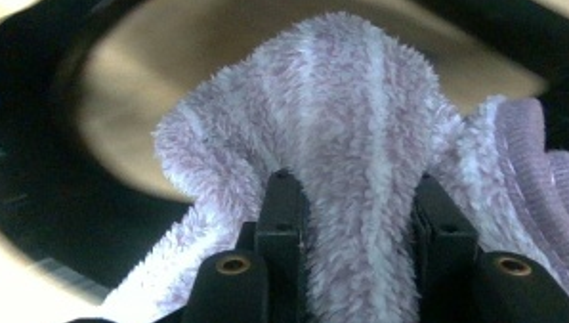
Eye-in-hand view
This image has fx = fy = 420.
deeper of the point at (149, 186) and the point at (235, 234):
the point at (149, 186)
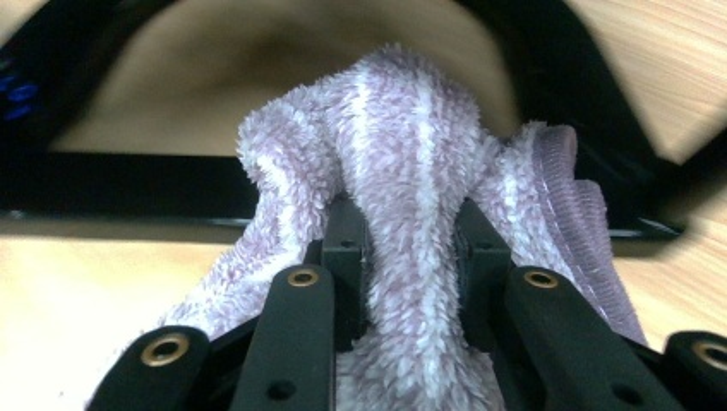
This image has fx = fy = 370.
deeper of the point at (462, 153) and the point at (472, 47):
the point at (472, 47)
